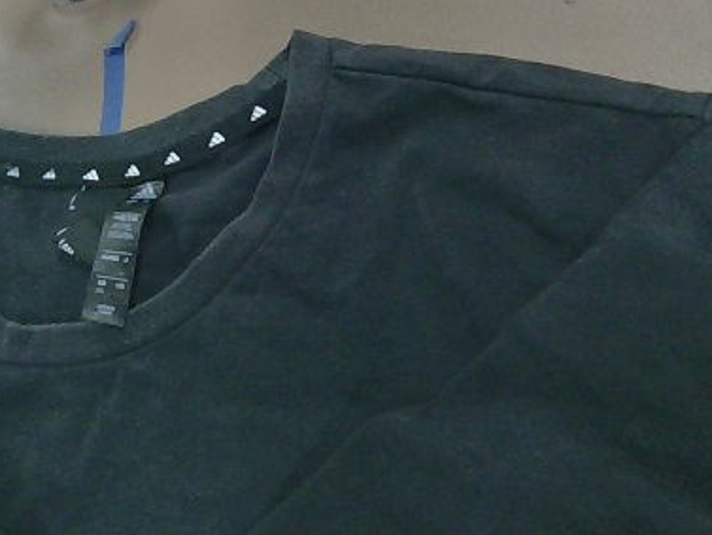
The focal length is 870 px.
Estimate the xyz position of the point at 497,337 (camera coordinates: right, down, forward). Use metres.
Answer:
(0.043, 0.021, 0.277)

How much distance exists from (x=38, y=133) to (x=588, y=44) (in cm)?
22.7

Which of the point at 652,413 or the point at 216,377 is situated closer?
the point at 652,413

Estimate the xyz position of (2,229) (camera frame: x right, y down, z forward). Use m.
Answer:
(-0.146, -0.015, 0.350)

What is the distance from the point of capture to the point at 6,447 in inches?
12.56

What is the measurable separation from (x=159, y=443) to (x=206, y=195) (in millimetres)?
92

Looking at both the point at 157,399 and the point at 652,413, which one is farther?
the point at 157,399

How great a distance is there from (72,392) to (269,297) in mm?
82

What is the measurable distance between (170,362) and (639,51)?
0.191 m

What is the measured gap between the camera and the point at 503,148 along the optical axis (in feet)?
0.973

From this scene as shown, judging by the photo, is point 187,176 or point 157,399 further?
point 187,176

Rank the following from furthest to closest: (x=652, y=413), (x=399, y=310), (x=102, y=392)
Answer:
1. (x=102, y=392)
2. (x=399, y=310)
3. (x=652, y=413)

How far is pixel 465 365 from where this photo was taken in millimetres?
278

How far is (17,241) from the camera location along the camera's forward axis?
13.61 inches

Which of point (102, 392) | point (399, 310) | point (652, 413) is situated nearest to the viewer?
point (652, 413)

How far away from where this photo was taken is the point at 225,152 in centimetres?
32.9

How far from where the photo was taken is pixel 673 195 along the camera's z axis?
10.78 inches

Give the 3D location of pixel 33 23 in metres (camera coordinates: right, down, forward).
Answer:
(-0.149, -0.112, 0.384)

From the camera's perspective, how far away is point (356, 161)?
0.311m

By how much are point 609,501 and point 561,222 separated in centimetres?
8.4

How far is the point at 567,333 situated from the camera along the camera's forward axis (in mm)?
271

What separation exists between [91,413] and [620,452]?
0.177m

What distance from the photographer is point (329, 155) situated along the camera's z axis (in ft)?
1.029
